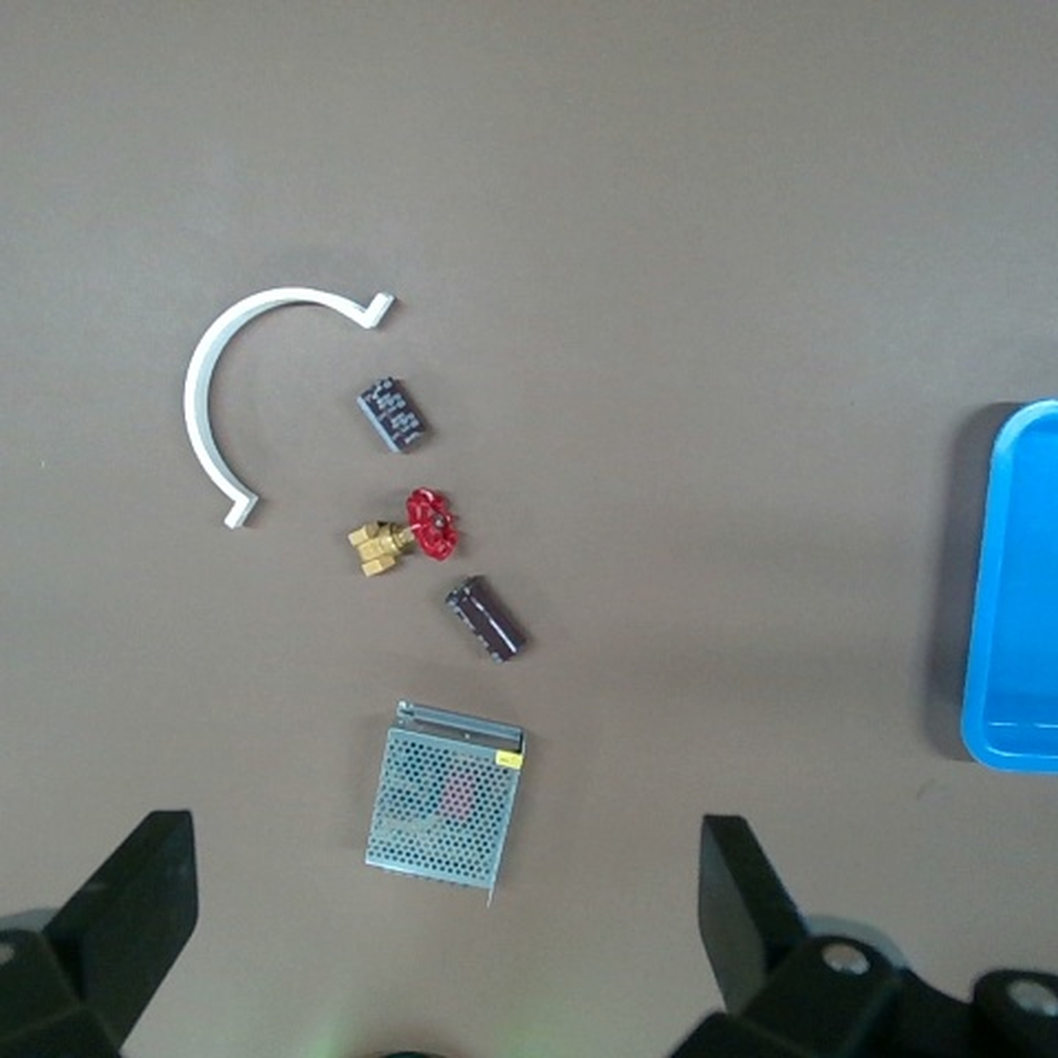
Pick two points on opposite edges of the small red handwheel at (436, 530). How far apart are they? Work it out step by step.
Real size ≈ 5.0 cm
Edge pixels: (416, 489), (448, 555)
Size in pixels = sqrt((448 - 416)^2 + (555 - 489)^2) = 73 px
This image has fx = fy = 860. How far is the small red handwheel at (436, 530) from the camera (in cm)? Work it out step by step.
Distance = focal length * real size / size in pixels = 860 * 5.0 / 73 = 58.9 cm
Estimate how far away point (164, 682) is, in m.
0.66
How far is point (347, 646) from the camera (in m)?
0.65
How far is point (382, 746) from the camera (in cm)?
65.7
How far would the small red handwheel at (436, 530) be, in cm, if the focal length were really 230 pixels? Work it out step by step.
Distance = focal length * real size / size in pixels = 230 * 5.0 / 73 = 15.8 cm
